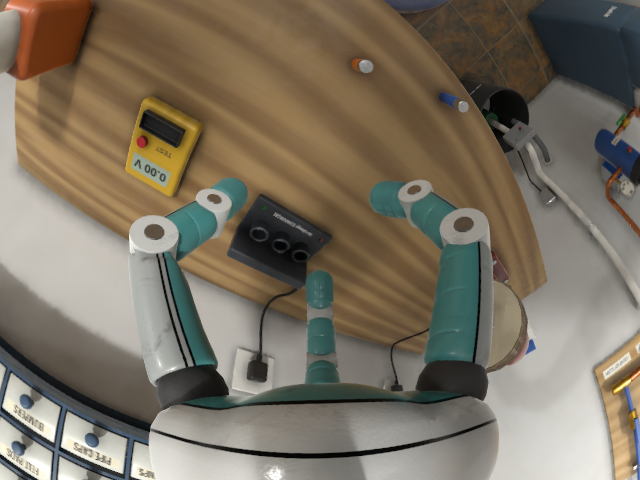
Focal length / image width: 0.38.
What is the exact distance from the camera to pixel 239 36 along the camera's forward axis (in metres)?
0.181

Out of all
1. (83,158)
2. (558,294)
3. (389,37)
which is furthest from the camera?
(558,294)

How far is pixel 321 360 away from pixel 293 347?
429mm

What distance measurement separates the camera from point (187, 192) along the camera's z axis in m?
0.316

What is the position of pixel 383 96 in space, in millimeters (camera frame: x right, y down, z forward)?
(72, -162, 234)

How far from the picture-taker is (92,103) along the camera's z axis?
19.5 centimetres

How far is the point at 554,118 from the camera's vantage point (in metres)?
0.704

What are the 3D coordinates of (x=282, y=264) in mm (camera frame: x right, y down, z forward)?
(-57, 37, 360)

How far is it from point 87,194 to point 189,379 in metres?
0.496

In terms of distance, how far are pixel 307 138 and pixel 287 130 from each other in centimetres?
2.6

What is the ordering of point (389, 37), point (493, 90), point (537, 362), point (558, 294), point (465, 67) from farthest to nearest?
point (465, 67) → point (493, 90) → point (558, 294) → point (537, 362) → point (389, 37)

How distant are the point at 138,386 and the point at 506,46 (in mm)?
1791

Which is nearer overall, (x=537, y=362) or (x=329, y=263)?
(x=329, y=263)

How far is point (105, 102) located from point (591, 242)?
1317 millimetres

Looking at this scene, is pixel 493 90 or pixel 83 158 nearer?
pixel 83 158

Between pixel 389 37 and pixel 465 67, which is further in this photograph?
pixel 465 67

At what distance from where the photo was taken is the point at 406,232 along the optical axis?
376 millimetres

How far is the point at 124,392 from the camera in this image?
9.16 inches

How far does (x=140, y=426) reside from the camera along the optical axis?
213 mm

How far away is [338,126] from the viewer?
261mm

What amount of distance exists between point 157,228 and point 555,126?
4.904ft

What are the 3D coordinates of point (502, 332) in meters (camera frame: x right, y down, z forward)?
(0.240, 0.122, 0.238)

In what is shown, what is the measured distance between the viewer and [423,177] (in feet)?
1.004
